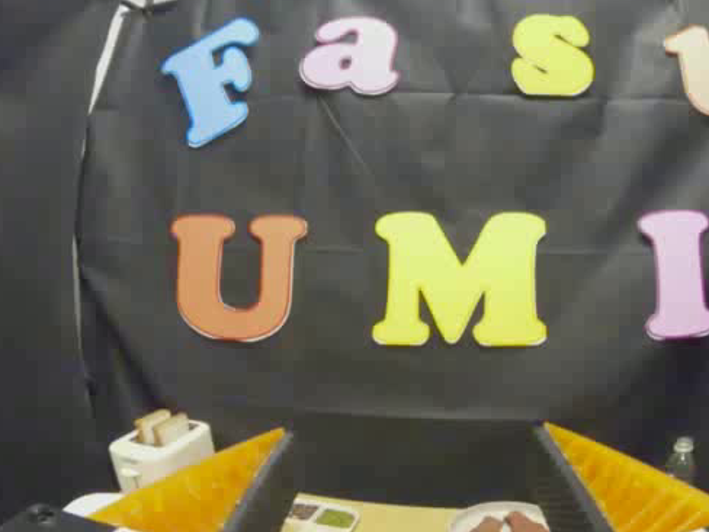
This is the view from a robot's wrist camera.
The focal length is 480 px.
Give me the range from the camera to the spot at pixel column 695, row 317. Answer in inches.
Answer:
31.3
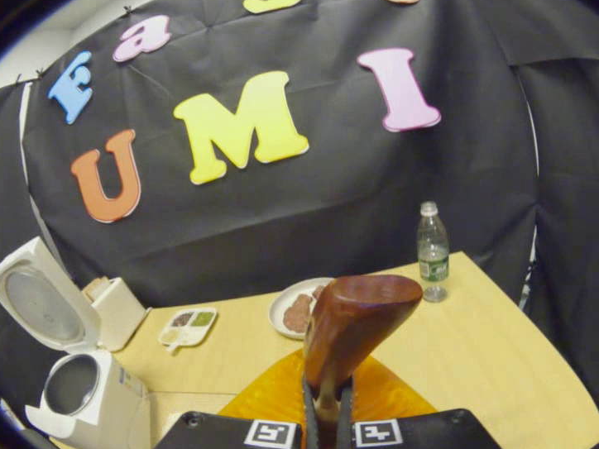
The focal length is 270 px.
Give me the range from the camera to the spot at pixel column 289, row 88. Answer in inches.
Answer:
26.1
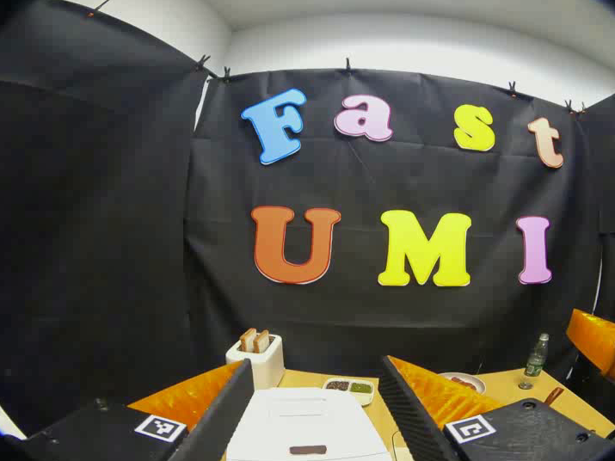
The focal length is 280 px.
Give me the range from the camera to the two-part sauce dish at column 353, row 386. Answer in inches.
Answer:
26.0
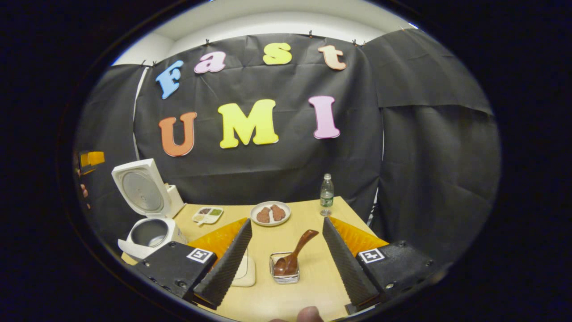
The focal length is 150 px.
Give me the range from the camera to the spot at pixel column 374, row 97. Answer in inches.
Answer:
32.1
